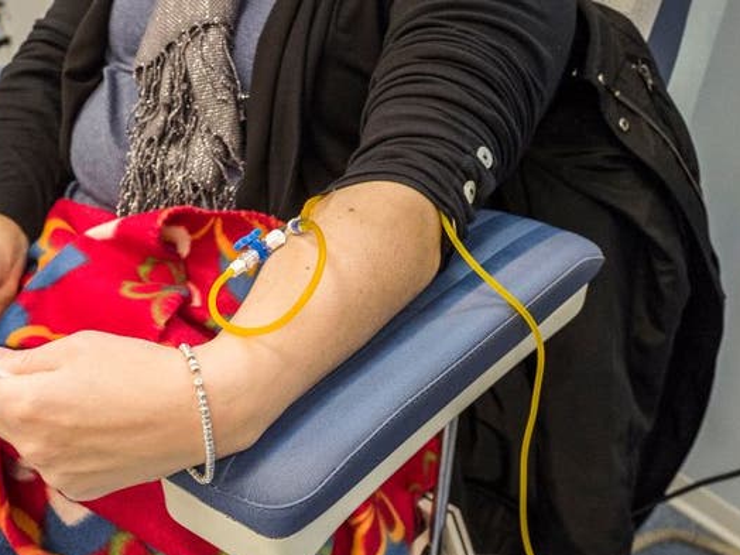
**Estimate the actual length of the silver bracelet at (204, 417). Give it in mm. Digits only.**
66

**What is the distance between the camera and the blue padded armrest at (386, 398) in mm? Digits only.**
594

**How far off is the silver bracelet at (204, 417) from whoever took this picture in mm? Digits only.**
579

